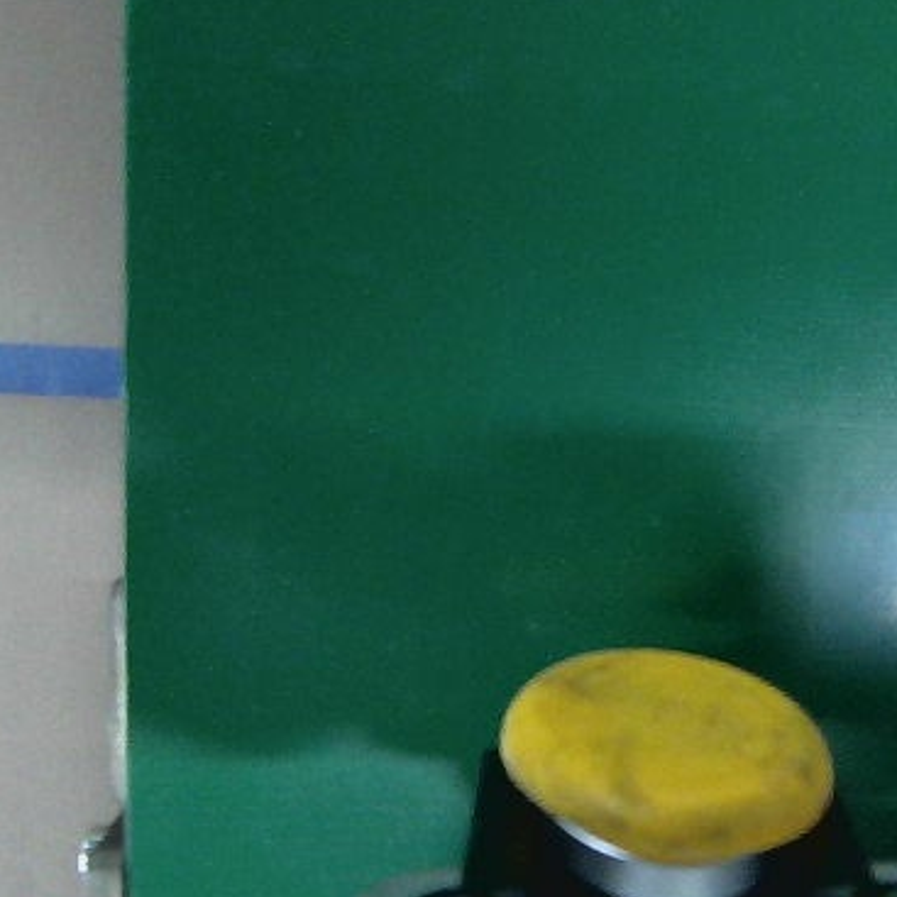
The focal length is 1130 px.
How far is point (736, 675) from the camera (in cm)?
14.6
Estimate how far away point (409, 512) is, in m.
0.15
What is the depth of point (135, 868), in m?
0.16
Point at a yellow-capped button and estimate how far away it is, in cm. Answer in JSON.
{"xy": [680, 761], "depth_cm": 13.4}
